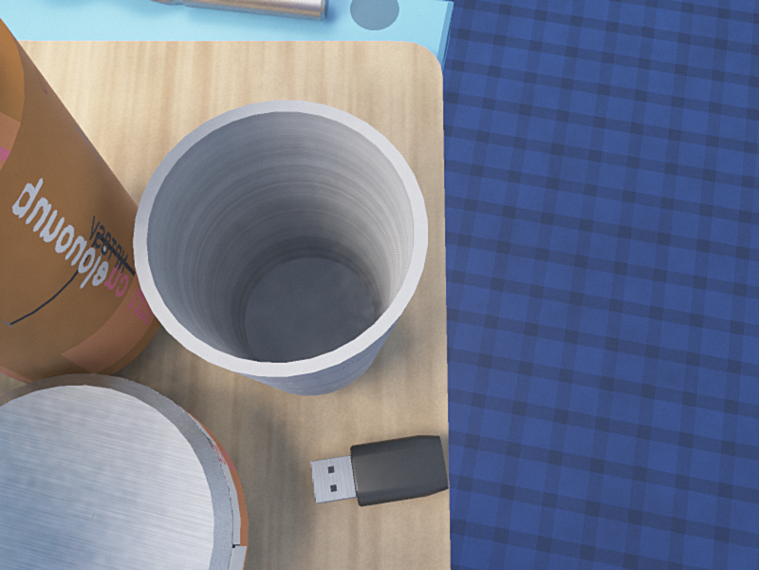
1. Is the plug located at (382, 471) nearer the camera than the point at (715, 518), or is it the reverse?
The plug located at (382, 471).
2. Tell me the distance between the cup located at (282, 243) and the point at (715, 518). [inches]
Around 30.3 inches.
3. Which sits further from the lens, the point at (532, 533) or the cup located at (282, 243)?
Probably the point at (532, 533).
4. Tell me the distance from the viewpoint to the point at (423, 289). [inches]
Approximately 10.7 inches.
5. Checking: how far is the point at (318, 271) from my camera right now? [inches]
Its depth is about 10.6 inches.
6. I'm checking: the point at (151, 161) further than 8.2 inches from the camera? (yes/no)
yes
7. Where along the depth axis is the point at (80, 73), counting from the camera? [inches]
It's about 11.6 inches away.
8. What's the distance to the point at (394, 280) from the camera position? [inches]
It's 8.8 inches away.
